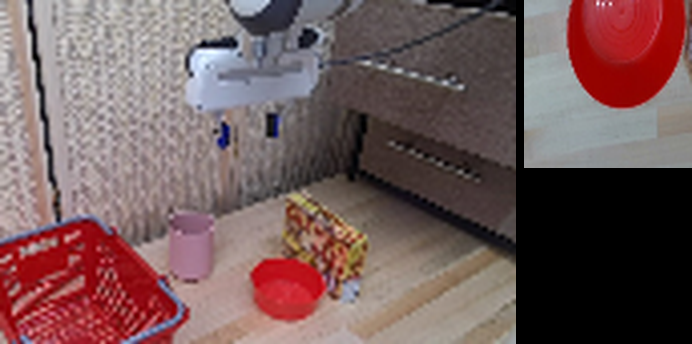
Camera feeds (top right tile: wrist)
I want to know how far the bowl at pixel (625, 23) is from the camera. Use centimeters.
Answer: Approximately 32.4 cm.
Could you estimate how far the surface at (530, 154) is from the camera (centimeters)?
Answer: Approximately 37.5 cm.
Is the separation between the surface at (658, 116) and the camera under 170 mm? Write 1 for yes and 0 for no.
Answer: 0
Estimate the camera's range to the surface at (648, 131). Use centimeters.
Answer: Approximately 37.2 cm.
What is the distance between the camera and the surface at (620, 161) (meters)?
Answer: Approximately 0.386 m.
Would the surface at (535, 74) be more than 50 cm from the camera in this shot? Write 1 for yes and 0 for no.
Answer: 0
